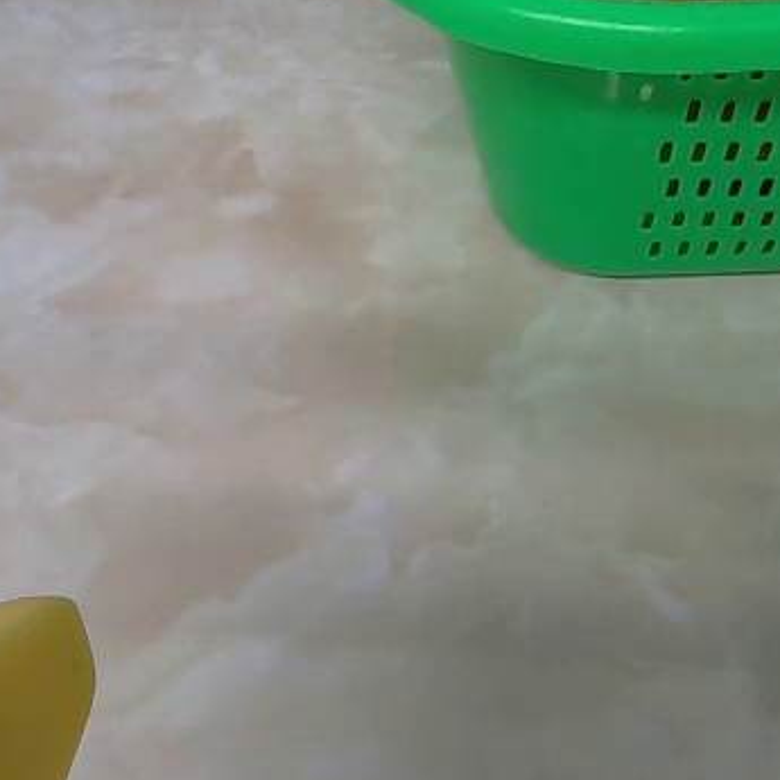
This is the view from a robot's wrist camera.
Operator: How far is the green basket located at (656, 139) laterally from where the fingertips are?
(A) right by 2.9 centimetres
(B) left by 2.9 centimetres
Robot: (A) right by 2.9 centimetres
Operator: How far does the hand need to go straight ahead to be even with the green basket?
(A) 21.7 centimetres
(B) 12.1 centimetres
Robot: (B) 12.1 centimetres
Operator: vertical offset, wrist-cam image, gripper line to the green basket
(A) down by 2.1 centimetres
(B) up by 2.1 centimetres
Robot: (B) up by 2.1 centimetres
